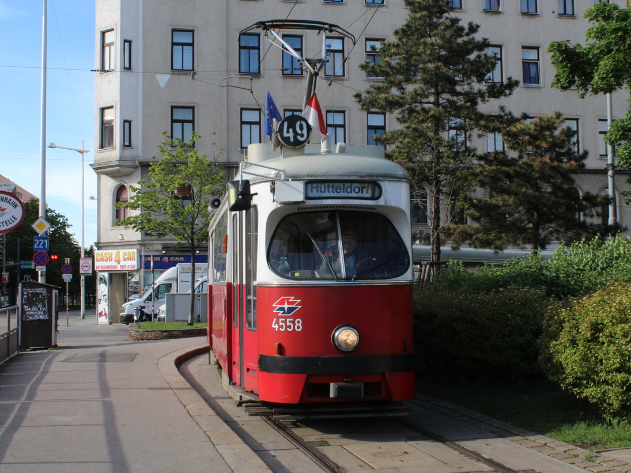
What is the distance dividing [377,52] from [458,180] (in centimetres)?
540

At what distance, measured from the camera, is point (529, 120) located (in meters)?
35.6

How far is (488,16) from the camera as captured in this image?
121ft

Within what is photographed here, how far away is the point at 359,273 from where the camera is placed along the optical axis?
751 centimetres

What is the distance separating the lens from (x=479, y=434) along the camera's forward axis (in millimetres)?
7754

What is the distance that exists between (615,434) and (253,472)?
3.88 m

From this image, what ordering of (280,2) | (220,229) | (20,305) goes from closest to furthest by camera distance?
(220,229) < (20,305) < (280,2)

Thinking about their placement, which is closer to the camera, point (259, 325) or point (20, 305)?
point (259, 325)

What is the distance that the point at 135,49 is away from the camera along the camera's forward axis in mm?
35349

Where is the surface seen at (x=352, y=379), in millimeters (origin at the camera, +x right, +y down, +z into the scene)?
(391, 1515, 7307)

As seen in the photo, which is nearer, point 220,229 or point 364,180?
point 364,180

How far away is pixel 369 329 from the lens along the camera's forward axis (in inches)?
291

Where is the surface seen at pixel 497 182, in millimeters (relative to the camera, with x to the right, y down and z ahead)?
(6457, -1927, 24557)

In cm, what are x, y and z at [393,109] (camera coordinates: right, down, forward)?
(261, -422, 2299)

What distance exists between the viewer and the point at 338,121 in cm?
3598

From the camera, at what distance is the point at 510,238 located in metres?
24.4

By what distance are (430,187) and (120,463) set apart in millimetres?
17887

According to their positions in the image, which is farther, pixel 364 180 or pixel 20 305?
pixel 20 305

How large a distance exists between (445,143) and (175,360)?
1098cm

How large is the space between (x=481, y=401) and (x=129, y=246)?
29.1 m

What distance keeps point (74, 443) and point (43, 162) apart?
25079 mm

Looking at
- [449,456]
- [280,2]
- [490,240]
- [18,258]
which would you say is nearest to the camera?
[449,456]

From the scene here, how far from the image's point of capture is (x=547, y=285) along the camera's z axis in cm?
1230
